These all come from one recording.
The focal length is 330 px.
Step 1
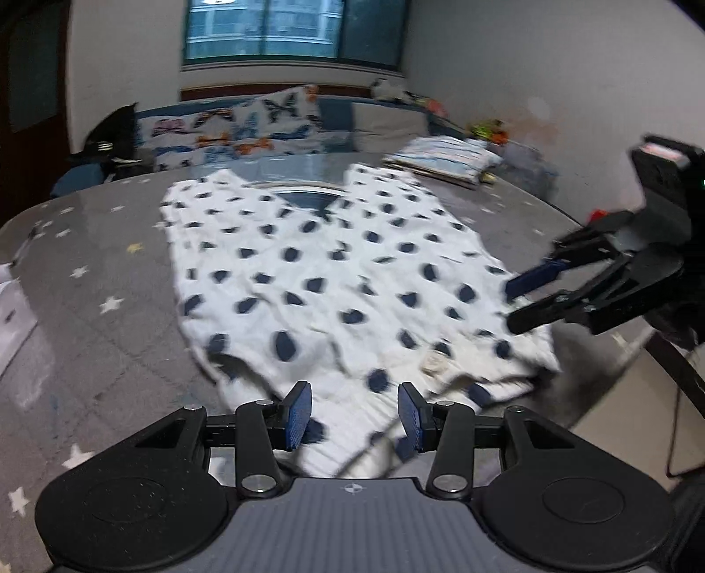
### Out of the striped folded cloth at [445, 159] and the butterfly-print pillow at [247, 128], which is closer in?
The striped folded cloth is nearer.

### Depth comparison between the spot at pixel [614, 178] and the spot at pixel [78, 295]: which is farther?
The spot at pixel [614, 178], it's more distant.

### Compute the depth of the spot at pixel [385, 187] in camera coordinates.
About 0.53 m from the camera.

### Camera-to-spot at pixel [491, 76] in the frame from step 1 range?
It's about 1.81 m away.

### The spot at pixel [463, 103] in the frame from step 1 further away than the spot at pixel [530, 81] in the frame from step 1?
Yep

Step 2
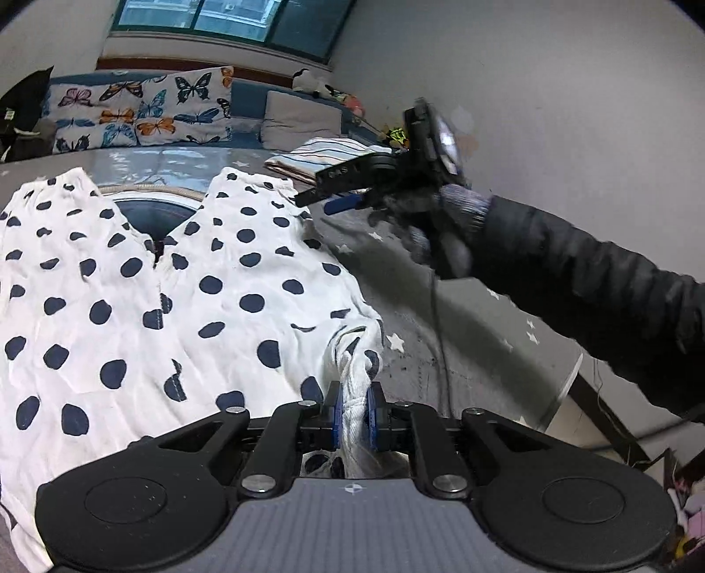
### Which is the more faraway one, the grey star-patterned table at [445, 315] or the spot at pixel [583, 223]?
The spot at pixel [583, 223] sits farther back.

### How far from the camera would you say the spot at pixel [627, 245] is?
Estimated at 1.21 m.

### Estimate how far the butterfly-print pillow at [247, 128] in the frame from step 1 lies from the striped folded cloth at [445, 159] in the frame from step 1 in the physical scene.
1.52 m or so.

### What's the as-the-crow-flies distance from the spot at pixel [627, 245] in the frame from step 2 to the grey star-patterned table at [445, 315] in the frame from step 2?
approx 1.57 m

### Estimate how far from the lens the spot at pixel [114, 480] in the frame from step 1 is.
0.05 m from the camera.

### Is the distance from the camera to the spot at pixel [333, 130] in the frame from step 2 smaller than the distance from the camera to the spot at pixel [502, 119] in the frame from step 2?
Nope

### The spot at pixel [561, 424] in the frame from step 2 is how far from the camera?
About 1.35 m.

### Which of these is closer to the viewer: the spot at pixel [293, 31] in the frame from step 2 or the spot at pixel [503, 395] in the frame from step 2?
The nearer one is the spot at pixel [503, 395] in the frame from step 2.

